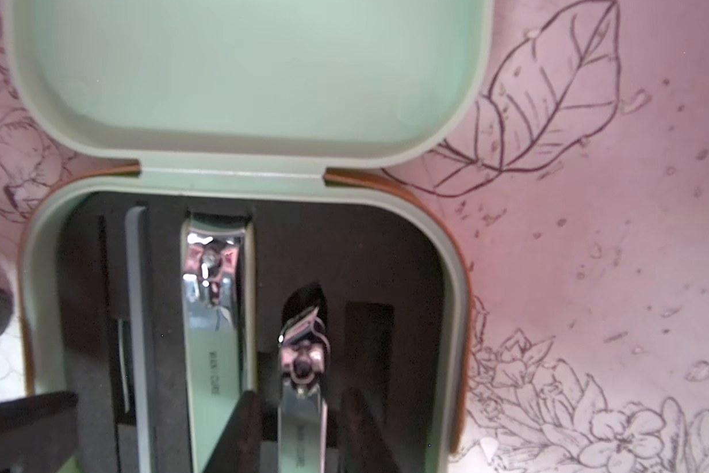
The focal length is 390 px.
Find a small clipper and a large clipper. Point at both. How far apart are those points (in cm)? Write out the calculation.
Small clipper: at (301, 447), depth: about 10.5 cm
Large clipper: at (216, 332), depth: about 9.9 cm
Difference across the image: about 3.8 cm
Depth difference = 10.5 - 9.9 = 0.6 cm
Distance = sqrt(difference across the image^2 + depth difference^2) = sqrt(3.8^2 + 0.6^2) = 3.8 cm
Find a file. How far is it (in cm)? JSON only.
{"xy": [139, 332], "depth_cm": 10.1}
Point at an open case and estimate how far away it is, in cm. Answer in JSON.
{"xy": [453, 332], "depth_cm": 9.3}
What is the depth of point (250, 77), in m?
0.095
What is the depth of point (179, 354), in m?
0.102
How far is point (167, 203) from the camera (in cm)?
9.6
